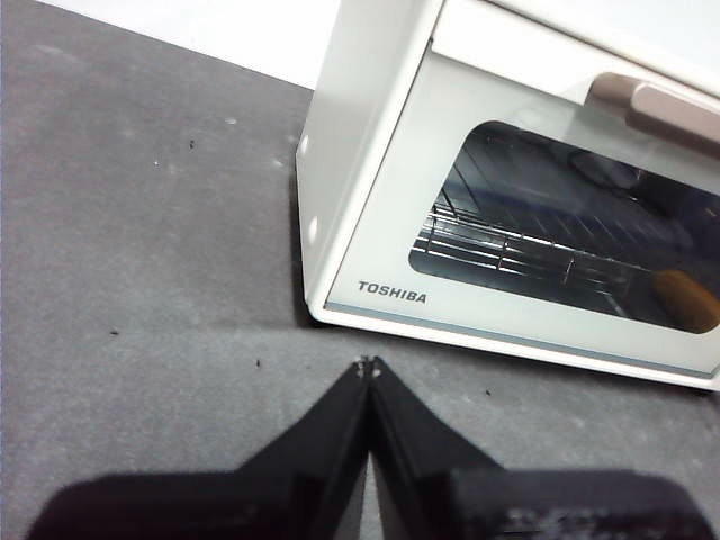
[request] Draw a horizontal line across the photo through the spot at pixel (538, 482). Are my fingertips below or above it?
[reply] Above
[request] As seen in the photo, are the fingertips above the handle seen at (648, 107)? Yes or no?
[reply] No
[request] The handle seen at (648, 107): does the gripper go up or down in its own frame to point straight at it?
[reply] Up
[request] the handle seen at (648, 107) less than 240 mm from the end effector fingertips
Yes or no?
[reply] Yes
